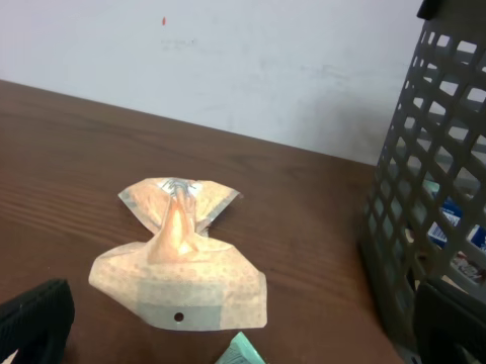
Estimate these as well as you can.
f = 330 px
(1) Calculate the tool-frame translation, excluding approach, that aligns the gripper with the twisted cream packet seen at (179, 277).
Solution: Left 3.7 centimetres / down 10.9 centimetres.
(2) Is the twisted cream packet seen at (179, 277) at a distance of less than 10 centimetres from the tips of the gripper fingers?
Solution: No.
